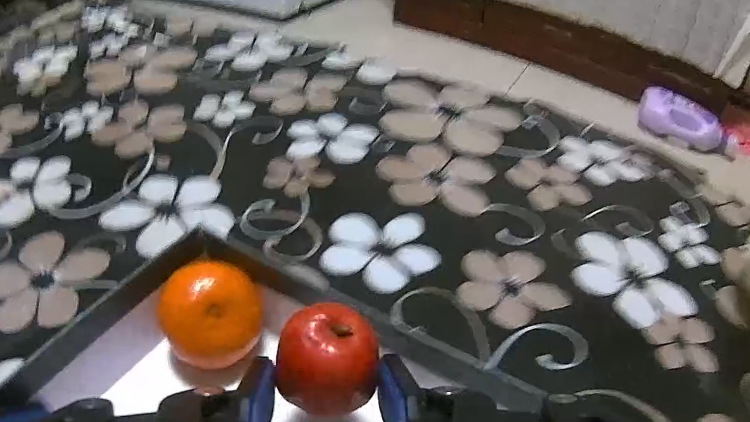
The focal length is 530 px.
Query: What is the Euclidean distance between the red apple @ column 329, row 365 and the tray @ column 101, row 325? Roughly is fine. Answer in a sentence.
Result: In the real scene, the red apple @ column 329, row 365 and the tray @ column 101, row 325 are separated by 10 cm, point to point.
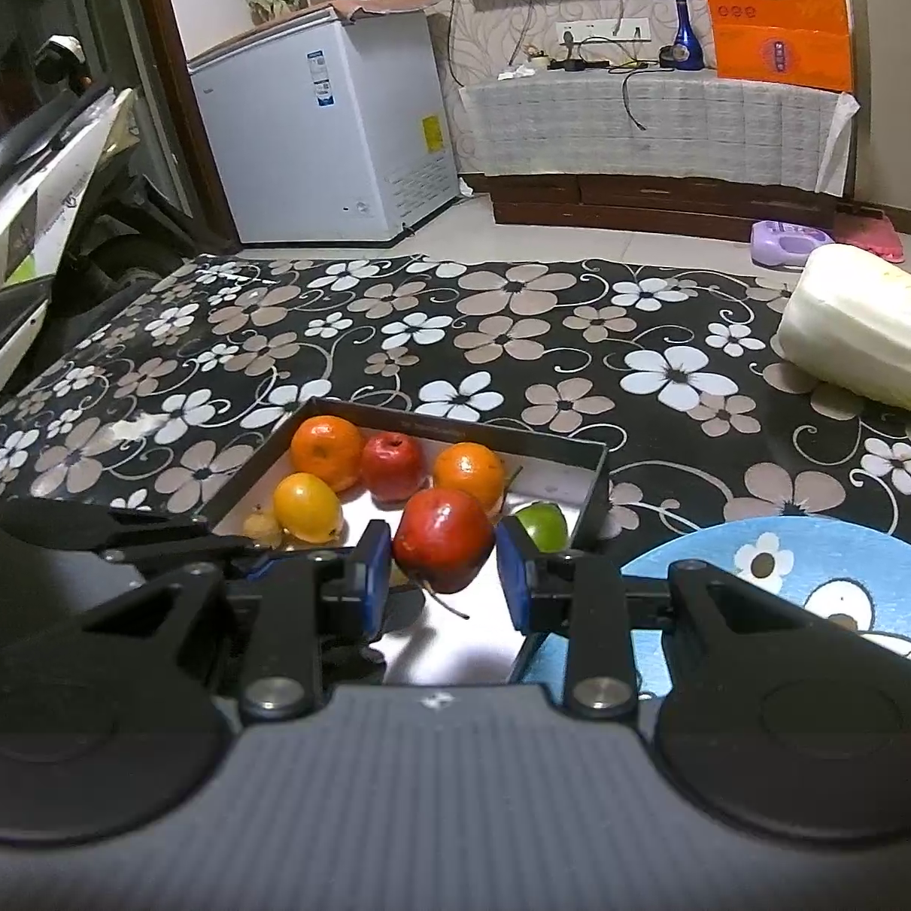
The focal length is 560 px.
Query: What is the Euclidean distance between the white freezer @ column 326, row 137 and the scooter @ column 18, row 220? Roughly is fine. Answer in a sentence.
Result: In the real scene, the white freezer @ column 326, row 137 and the scooter @ column 18, row 220 are separated by 114 cm, point to point.
